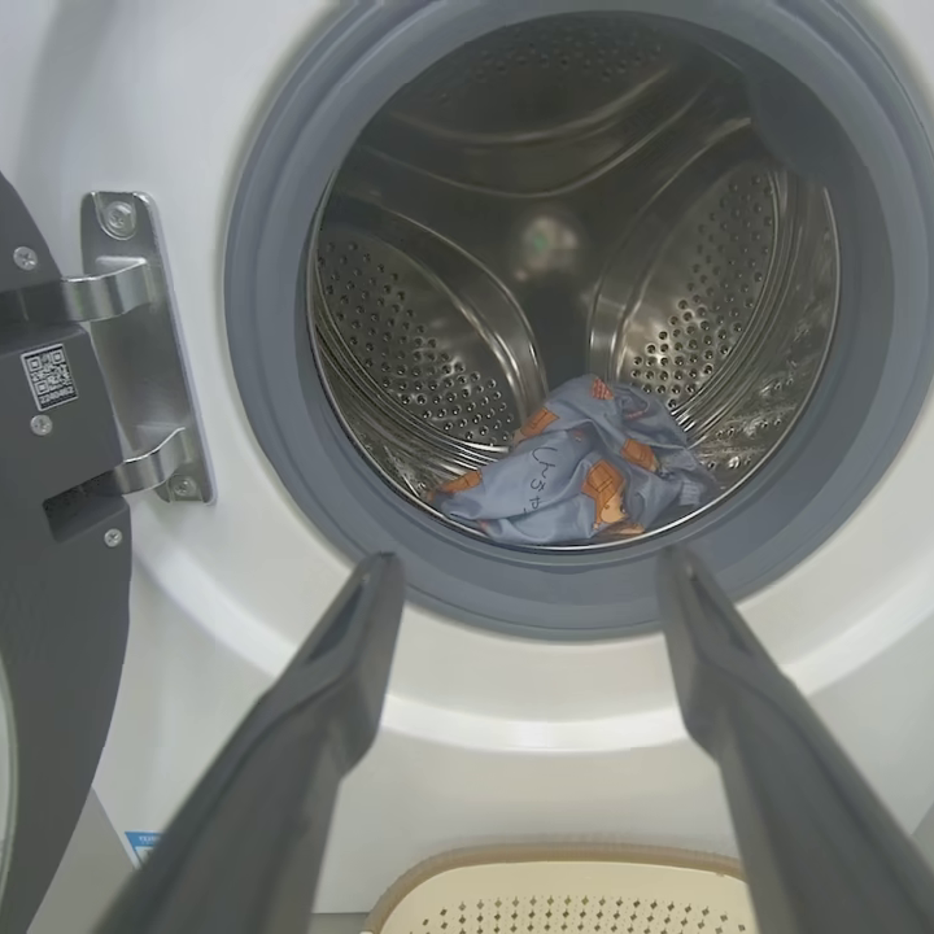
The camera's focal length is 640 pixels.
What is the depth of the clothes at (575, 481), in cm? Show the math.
Real size ≈ 15.7 cm
Endpoints: (490, 537), (672, 418)
Size in the image = √((672 − 490)² + (537 − 418)²) = 217 px
Depth = focal length × real size ÷ size in the image = 640 × 15.7 ÷ 217 = 46.3 cm
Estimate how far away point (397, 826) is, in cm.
40.5
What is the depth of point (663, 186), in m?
0.589
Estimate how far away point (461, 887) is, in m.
0.401
